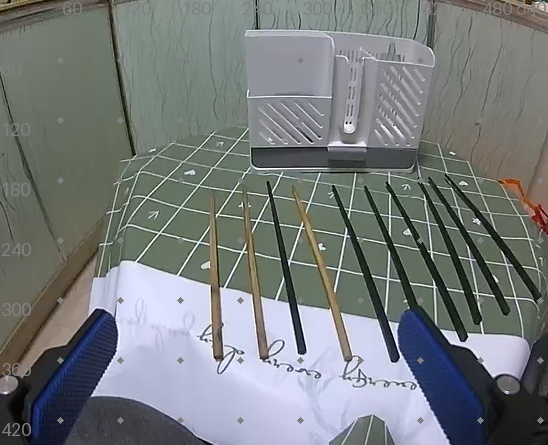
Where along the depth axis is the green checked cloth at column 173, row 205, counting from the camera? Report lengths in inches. 15.6 inches
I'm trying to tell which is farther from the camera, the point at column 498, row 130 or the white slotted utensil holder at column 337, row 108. the point at column 498, row 130
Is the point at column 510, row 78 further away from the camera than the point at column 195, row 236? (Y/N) Y
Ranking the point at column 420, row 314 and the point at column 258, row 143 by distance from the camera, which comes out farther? the point at column 258, row 143
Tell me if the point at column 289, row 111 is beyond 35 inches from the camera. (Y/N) N
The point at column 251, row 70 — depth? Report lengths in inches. 15.3 inches
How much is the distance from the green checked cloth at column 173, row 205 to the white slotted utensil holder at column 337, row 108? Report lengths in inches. 9.3 inches
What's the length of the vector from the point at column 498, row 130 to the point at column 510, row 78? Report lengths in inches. 6.2 inches
